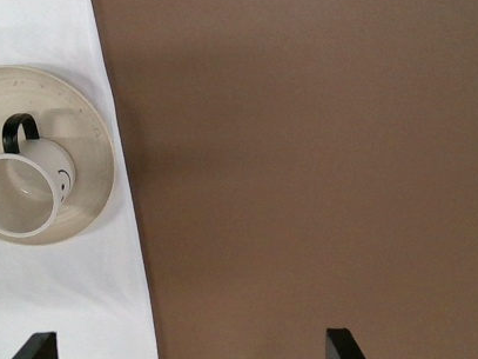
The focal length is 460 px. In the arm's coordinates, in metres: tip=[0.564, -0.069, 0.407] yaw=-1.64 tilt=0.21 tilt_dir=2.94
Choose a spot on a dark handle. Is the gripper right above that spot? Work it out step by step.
Dark handle: at (17, 120)
Spot straight below the gripper: (219, 114)
Error right in the picture: about -0.219 m
Error up in the picture: about 0.006 m
Picture right, in the arm's axes = (cos(yaw), sin(yaw)) = (cos(-1.64), sin(-1.64)) = (-0.069, -0.998)
Picture up, in the arm's axes = (-sin(yaw), cos(yaw)) = (0.998, -0.069)
Move = error right * picture right + error up * picture up = -0.219 * (-0.069, -0.998) + 0.006 * (0.998, -0.069) = (0.021, 0.218) m
Target = tip + move = (0.564, -0.069) + (0.021, 0.218) = (0.585, 0.149) m
Length of the move = sqrt(0.021^2 + 0.218^2) = 0.219 m
Lined up (within 0.02 m)? 0.219 >= 0.02, so no
